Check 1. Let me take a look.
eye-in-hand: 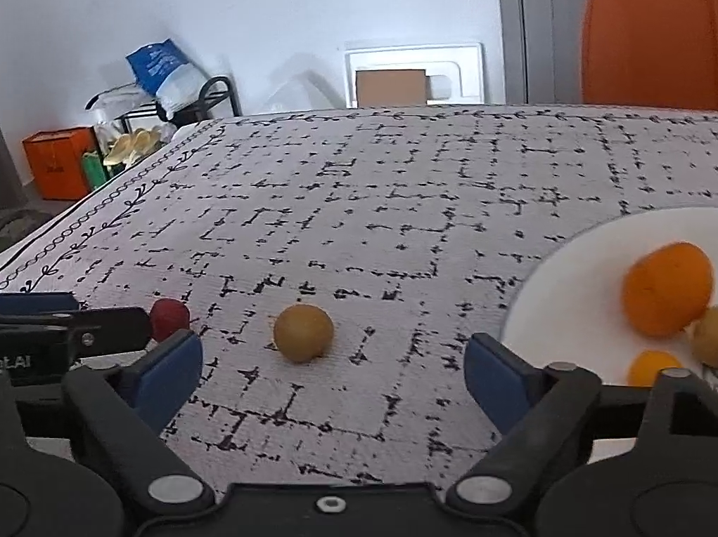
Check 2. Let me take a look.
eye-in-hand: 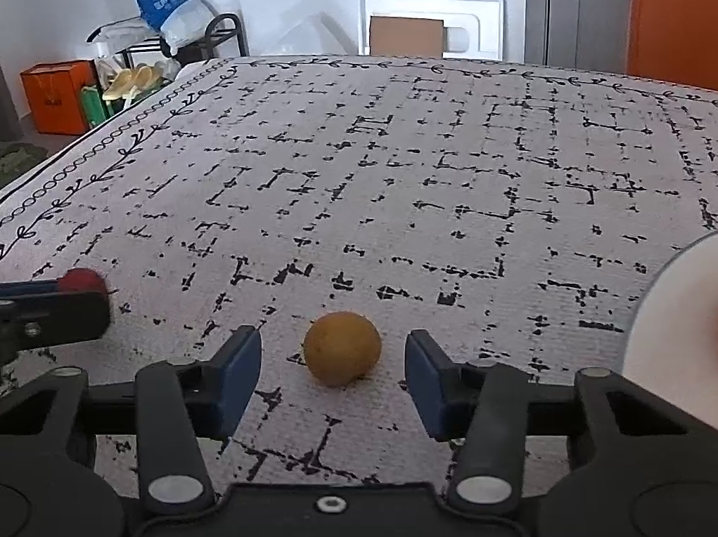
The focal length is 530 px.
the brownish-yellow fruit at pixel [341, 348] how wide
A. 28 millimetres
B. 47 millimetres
A.

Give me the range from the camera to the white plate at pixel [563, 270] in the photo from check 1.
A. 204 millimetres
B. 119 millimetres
A.

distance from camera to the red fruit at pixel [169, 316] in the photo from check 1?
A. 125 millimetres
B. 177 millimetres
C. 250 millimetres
C.

